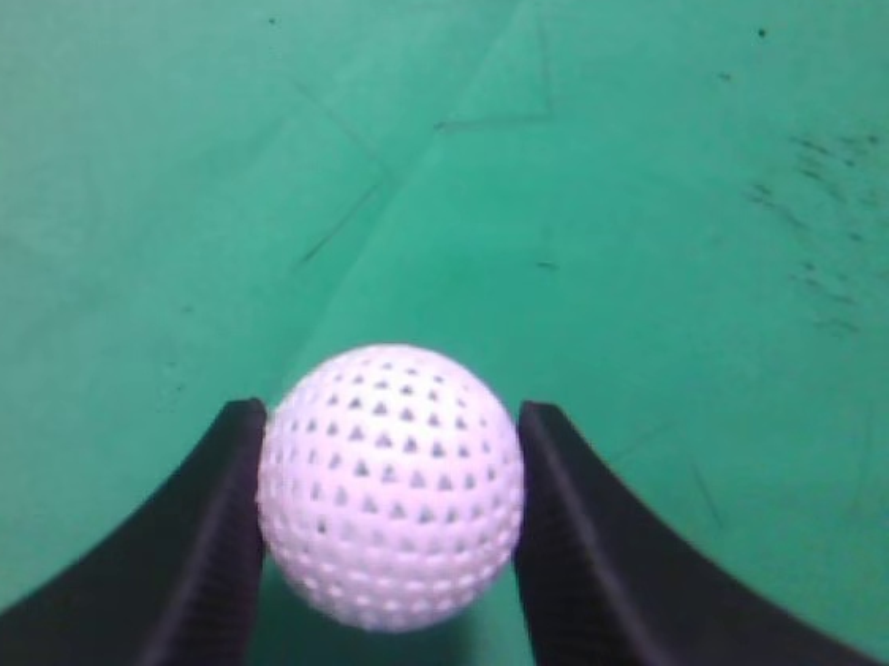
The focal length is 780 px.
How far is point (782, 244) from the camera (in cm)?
20.7
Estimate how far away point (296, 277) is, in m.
0.180
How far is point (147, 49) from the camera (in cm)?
17.6
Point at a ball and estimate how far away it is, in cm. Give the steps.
Pixel: (391, 483)
Edges: (389, 345), (389, 631)
Size in pixels = 631 - 345 = 286 px
Real size ≈ 3.8 cm
Distance from the camera = focal length · real size / size in pixels = 780 · 3.8 / 286 = 10.4 cm
